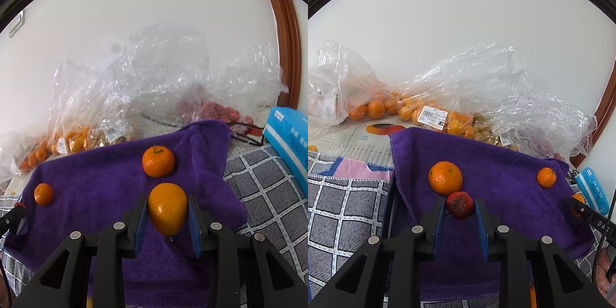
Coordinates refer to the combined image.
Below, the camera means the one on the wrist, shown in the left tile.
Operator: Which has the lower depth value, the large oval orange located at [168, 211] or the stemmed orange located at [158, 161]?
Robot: the large oval orange
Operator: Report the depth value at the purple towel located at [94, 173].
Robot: about 8.9 inches
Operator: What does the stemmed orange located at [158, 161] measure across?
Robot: about 1.7 inches
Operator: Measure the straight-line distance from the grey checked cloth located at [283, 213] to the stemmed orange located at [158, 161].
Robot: about 6.5 inches
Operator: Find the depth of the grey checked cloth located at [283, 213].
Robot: about 4.6 inches
